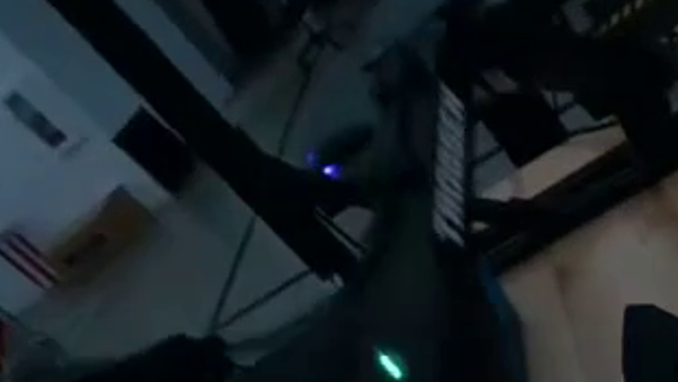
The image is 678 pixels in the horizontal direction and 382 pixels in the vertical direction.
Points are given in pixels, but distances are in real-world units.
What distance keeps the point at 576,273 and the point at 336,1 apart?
17.238 feet

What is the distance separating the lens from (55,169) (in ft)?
17.73

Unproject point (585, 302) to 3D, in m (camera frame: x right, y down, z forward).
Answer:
(0.231, 0.104, 0.638)

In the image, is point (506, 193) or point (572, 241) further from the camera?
point (506, 193)

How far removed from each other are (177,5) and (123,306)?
2486mm

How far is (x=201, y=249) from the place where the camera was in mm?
4405

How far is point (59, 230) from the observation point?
17.867ft

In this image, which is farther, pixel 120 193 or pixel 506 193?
pixel 120 193

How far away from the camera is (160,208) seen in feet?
18.62

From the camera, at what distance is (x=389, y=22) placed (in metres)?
1.22

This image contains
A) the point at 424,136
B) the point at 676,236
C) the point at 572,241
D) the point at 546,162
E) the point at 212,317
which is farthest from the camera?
the point at 212,317

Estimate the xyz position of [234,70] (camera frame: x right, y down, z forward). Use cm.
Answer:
(-81.5, -96.2, 592.2)

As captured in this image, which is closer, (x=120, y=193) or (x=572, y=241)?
(x=572, y=241)

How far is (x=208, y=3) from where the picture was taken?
18.988 feet

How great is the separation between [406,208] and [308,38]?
5589 millimetres

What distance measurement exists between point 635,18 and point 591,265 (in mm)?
2639

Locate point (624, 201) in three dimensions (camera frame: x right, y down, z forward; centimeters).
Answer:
(29.9, 1.1, 71.1)

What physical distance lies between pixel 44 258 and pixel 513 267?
5224 millimetres

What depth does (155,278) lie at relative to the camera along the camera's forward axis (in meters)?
4.54

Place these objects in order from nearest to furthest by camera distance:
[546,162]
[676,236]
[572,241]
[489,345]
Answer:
[489,345]
[676,236]
[572,241]
[546,162]

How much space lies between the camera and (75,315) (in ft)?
16.24

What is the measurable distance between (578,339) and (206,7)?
555.4 centimetres

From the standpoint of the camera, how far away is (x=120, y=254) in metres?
5.47
